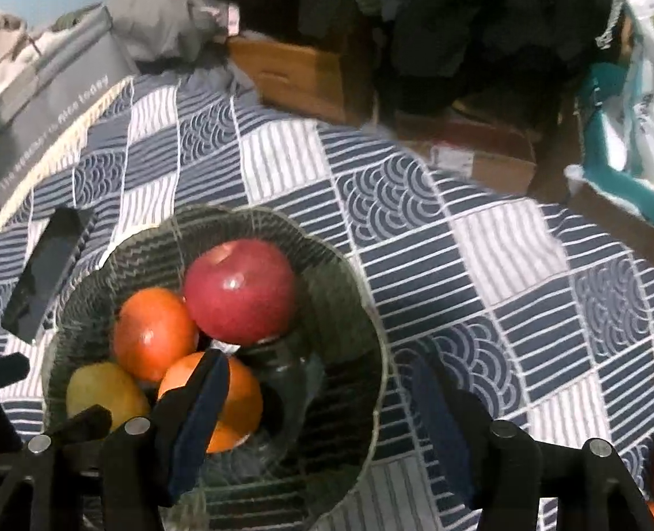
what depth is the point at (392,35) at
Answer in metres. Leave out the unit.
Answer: 0.405
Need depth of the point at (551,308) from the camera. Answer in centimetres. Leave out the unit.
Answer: 20.8
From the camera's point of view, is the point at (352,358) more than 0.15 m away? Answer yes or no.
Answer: Yes
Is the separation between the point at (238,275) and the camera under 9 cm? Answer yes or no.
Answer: No
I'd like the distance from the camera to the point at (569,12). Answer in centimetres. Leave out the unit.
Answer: 28.8
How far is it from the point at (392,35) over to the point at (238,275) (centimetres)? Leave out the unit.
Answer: 40.3
